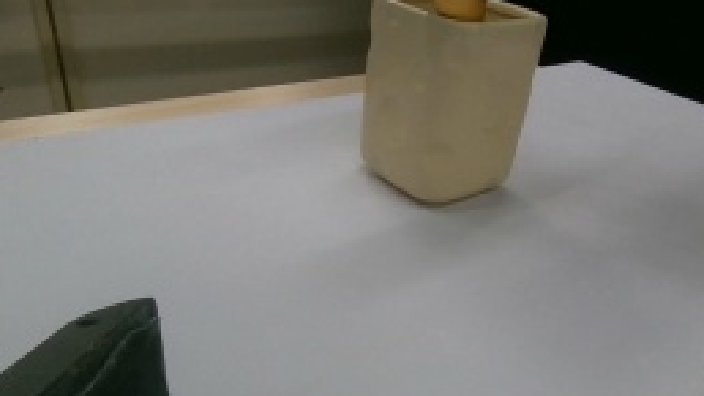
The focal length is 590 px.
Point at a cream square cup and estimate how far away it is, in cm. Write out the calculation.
Pixel: (448, 66)
Edges: (432, 203), (458, 22)
Size in the image = √((458 - 432)² + (203 - 22)²) = 183 px
Real size ≈ 10.1 cm
Depth = focal length × real size / size in the image = 590 × 10.1 / 183 = 32.6 cm
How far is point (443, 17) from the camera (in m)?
0.303
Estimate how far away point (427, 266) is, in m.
0.311
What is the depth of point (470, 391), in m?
0.239
